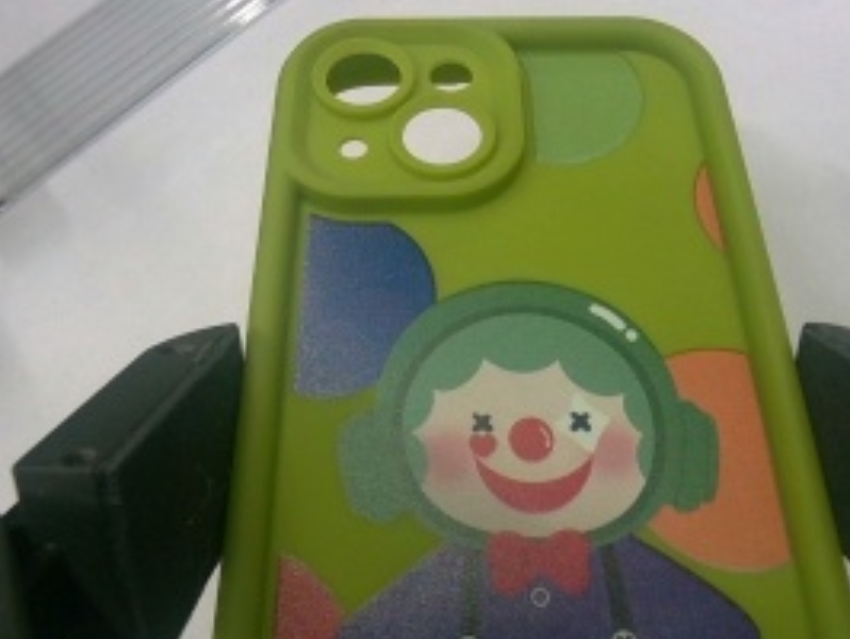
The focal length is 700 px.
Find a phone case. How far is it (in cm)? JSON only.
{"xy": [532, 579], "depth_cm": 7.6}
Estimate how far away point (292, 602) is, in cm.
7.5
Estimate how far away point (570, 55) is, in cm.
11.0
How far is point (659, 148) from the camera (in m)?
0.102
